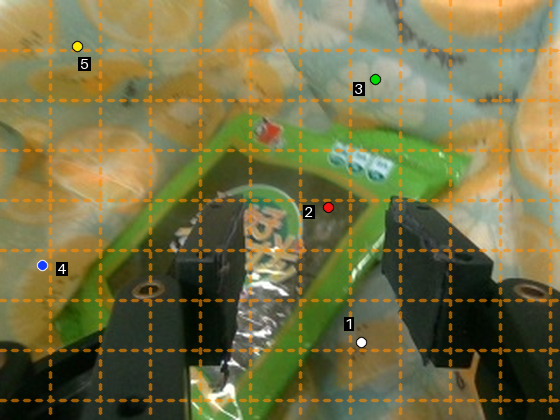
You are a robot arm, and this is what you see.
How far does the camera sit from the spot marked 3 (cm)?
approximately 14.5 centimeters

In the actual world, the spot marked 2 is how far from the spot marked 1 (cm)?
approximately 5.3 centimeters

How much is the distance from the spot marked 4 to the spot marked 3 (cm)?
approximately 14.7 centimeters

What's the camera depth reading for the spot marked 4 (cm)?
approximately 14.6 centimeters

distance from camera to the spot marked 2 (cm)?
approximately 15.7 centimeters

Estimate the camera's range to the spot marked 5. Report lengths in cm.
approximately 12.9 centimeters

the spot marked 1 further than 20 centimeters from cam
no

